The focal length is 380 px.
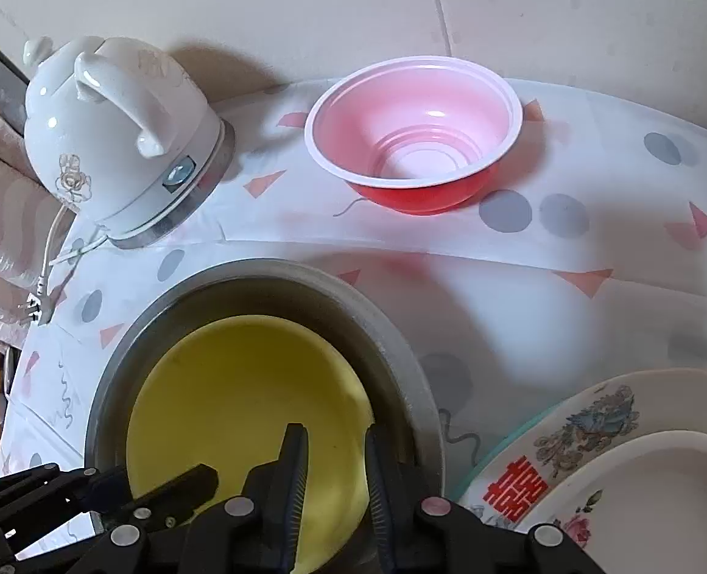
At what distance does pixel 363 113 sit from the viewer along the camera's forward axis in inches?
8.71

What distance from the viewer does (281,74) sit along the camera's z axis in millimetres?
302

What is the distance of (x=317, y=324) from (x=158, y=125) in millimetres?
148

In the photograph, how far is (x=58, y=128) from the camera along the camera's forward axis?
180 mm

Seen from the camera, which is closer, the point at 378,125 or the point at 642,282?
the point at 642,282

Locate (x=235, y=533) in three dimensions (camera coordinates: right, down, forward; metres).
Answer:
(-0.024, 0.050, 0.062)

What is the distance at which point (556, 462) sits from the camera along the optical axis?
0.11 m

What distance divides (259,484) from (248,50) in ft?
1.10

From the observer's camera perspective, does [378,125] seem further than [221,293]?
Yes

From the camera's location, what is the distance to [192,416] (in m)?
0.15

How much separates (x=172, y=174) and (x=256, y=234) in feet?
0.28

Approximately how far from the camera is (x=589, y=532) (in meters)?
0.10

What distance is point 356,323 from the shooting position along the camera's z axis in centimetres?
13.6

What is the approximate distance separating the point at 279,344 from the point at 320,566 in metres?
0.09

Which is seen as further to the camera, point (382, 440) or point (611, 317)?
point (611, 317)

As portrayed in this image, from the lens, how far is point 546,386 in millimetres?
147

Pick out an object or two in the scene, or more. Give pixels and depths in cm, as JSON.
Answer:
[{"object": "steel bowl", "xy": [404, 361], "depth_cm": 12.3}, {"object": "yellow bowl", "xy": [245, 397], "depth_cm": 15.6}]

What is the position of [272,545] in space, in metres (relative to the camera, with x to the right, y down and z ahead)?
(-0.016, 0.052, 0.062)
